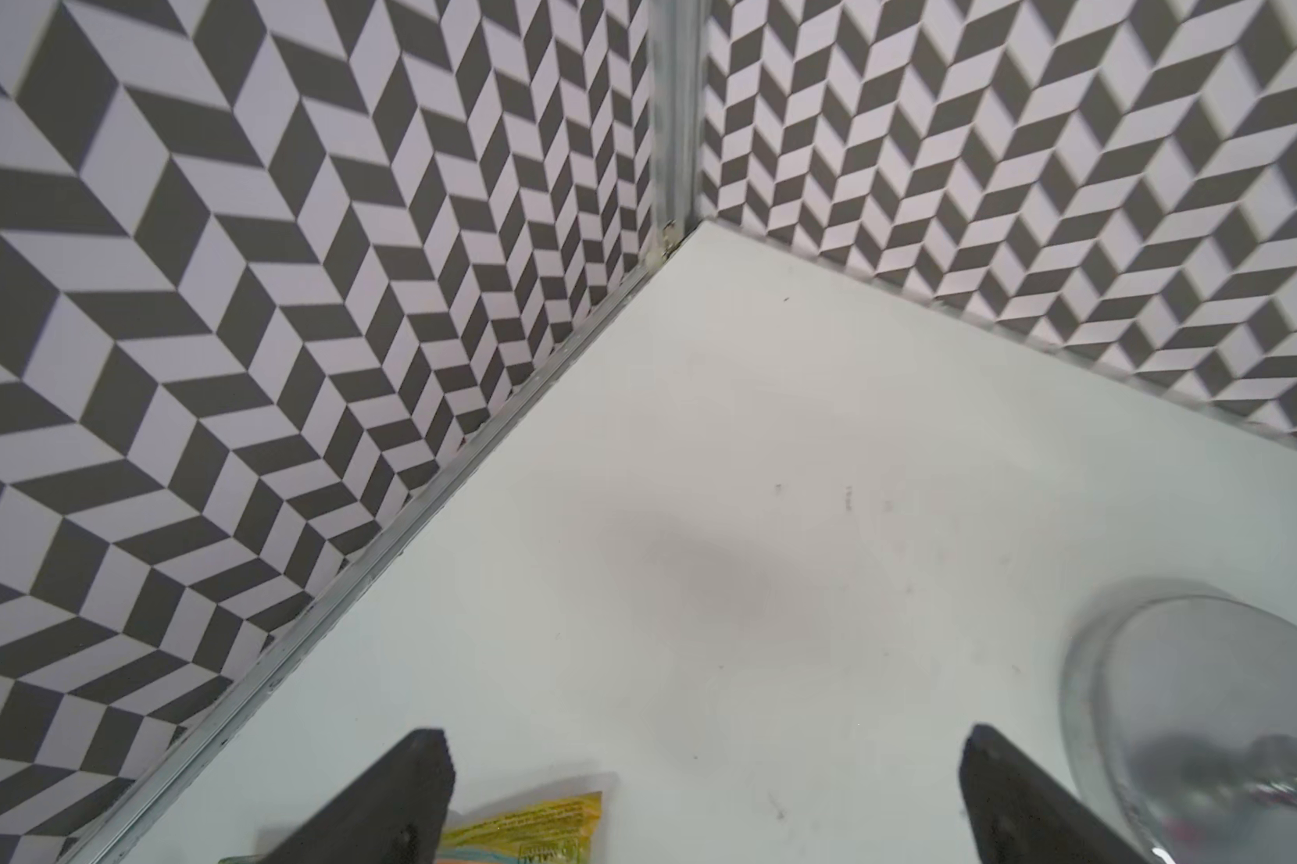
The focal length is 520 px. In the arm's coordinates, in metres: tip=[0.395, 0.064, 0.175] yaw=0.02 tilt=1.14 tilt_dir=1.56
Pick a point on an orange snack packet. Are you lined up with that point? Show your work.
Orange snack packet: at (530, 829)
Spot straight below the gripper: (638, 810)
Error right in the image ≈ -0.044 m
Error up in the image ≈ -0.006 m
Image right, in the arm's axes = (cos(yaw), sin(yaw)) = (cos(0.02), sin(0.02)) = (1.000, 0.020)
Image up, in the arm's axes = (-sin(yaw), cos(yaw)) = (-0.020, 1.000)
Move = error right × image right + error up × image up = -0.044 × (1.000, 0.020) + (-0.006) × (-0.020, 1.000) = (-0.044, -0.007) m
New position = tip + move = (0.395, 0.064) + (-0.044, -0.007) = (0.351, 0.057) m
Distance to move = √((-0.044)² + (-0.007)²) = 0.045 m
Lined up (within 0.02 m)? 0.045 ≥ 0.02, so no
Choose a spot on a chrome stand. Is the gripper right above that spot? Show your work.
Chrome stand: at (1211, 710)
Spot straight below the gripper: (638, 810)
Error right in the image ≈ 0.254 m
Error up in the image ≈ 0.032 m
Image right, in the arm's axes = (cos(yaw), sin(yaw)) = (cos(0.02), sin(0.02)) = (1.000, 0.020)
Image up, in the arm's axes = (-sin(yaw), cos(yaw)) = (-0.020, 1.000)
Move = error right × image right + error up × image up = 0.254 × (1.000, 0.020) + 0.032 × (-0.020, 1.000) = (0.253, 0.037) m
New position = tip + move = (0.395, 0.064) + (0.253, 0.037) = (0.648, 0.101) m
Distance to move = √(0.253² + 0.037²) = 0.256 m
Lined up (within 0.02 m)? 0.256 ≥ 0.02, so no
